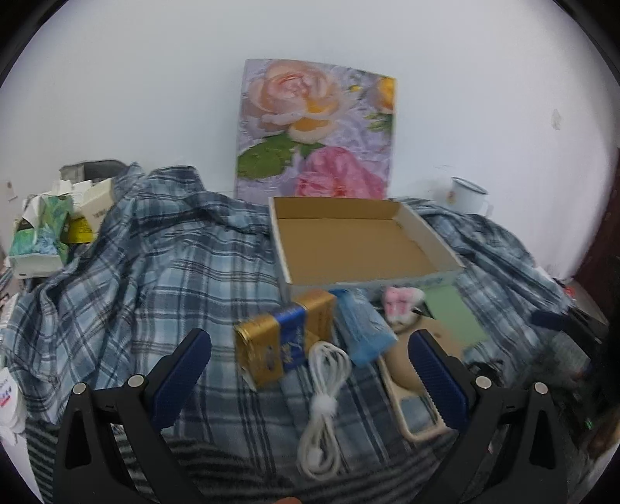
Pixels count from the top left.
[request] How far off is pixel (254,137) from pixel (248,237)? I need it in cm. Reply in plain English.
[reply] 18.8 cm
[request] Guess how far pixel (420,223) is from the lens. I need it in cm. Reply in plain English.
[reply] Its depth is about 36.4 cm.
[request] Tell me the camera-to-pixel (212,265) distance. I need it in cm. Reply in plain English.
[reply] Approximately 27.4 cm.
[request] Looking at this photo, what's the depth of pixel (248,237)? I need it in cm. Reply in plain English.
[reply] Roughly 33.4 cm from the viewpoint.
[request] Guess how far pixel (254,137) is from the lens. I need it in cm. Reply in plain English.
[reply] The depth is 37.3 cm.
